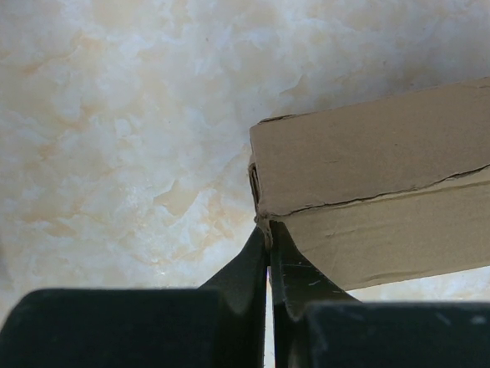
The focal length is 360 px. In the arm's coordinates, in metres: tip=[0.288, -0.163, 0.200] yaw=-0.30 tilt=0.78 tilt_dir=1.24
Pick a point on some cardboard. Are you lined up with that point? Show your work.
Cardboard: pixel (446, 179)
Where the gripper would land if lowered straight down: (265, 186)
Error right in the image ≈ 0.074 m
Error up in the image ≈ 0.022 m
Image right, in the arm's axes = (cos(yaw), sin(yaw)) = (cos(-0.30), sin(-0.30)) = (0.955, -0.296)
Image up, in the arm's axes = (-sin(yaw), cos(yaw)) = (0.296, 0.955)
Move = error right × image right + error up × image up = 0.074 × (0.955, -0.296) + 0.022 × (0.296, 0.955) = (0.077, -0.001) m
New position = tip + move = (0.288, -0.163) + (0.077, -0.001) = (0.365, -0.164) m
Distance to move = √(0.077² + (-0.001)²) = 0.077 m
Lined up (within 0.02 m)? 0.077 ≥ 0.02, so no
